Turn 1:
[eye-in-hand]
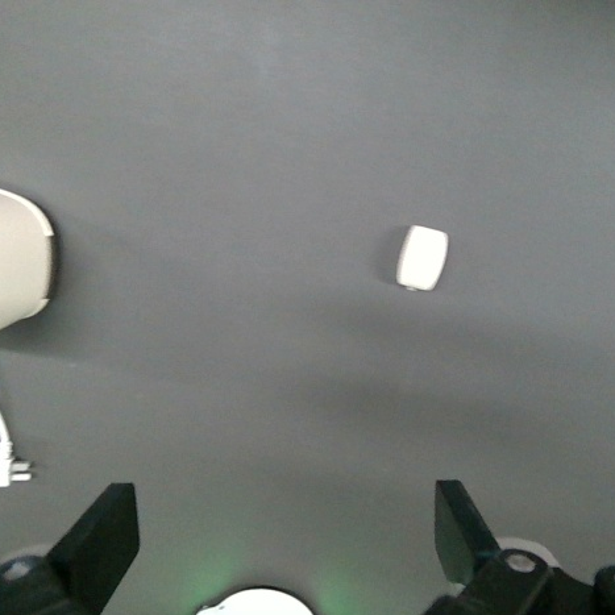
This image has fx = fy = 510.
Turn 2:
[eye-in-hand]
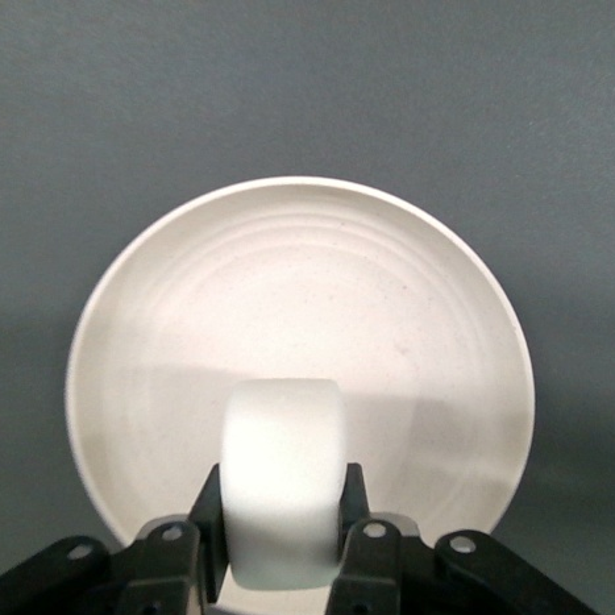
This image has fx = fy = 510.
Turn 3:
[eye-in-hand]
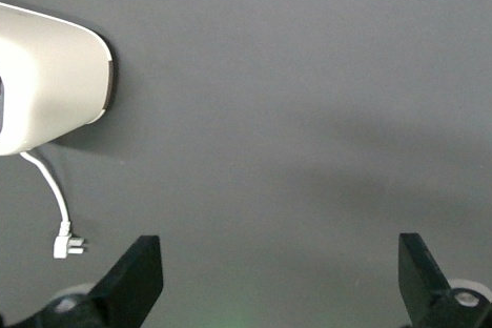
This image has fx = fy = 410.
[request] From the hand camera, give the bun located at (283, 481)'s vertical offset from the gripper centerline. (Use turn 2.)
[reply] Up by 0.020m
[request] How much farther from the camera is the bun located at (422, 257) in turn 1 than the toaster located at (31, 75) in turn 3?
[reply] 0.111m
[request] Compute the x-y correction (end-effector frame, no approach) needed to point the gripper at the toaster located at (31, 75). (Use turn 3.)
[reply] Left by 0.267m and up by 0.072m
